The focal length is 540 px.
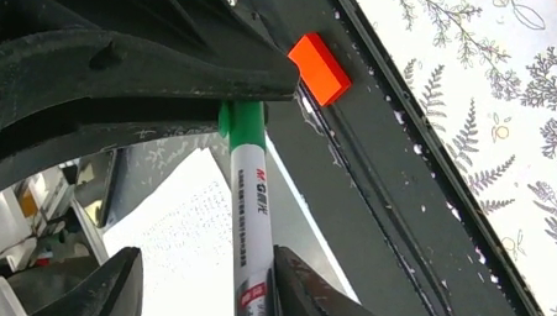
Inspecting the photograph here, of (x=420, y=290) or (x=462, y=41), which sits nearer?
(x=462, y=41)

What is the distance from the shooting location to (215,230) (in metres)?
0.566

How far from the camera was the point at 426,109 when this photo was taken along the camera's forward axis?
0.378 meters

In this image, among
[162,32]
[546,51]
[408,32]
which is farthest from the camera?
[408,32]

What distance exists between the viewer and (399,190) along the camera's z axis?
0.408 m

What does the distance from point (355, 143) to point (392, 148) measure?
32 mm

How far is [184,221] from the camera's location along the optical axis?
604mm

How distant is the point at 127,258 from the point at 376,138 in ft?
1.017

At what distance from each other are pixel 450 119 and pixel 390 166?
5.7 cm

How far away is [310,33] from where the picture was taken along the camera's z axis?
41.8 cm

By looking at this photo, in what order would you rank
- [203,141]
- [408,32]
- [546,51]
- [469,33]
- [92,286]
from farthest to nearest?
[203,141] > [408,32] > [469,33] > [546,51] > [92,286]

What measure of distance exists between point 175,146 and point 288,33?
0.676ft

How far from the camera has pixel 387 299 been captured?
1.430 ft

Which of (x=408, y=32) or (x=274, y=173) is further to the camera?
(x=274, y=173)

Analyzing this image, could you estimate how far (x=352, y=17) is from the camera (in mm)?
399

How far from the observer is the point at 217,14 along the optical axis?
0.170 meters

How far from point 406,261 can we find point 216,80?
0.311 m

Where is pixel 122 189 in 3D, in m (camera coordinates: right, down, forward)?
(-0.208, 0.042, 0.692)

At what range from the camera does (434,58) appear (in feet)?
1.202

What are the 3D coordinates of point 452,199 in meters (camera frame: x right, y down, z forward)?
(0.117, 0.029, 0.381)

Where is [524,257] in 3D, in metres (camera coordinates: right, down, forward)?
(0.154, 0.064, 0.358)

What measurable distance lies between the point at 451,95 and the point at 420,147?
0.042 m

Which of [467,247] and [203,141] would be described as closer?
[467,247]
